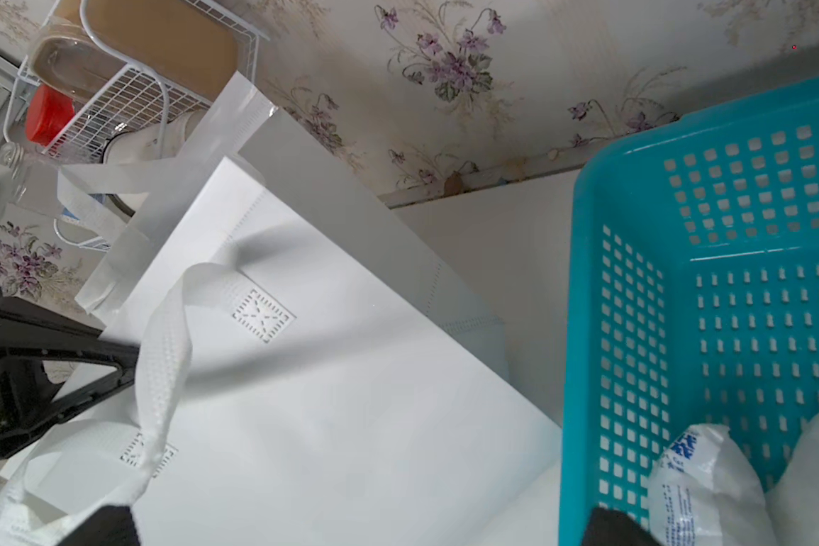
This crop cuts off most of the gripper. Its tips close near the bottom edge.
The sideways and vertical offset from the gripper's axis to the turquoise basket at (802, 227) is 285 mm to the right and 29 mm down.
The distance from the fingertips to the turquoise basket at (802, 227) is 361 mm.
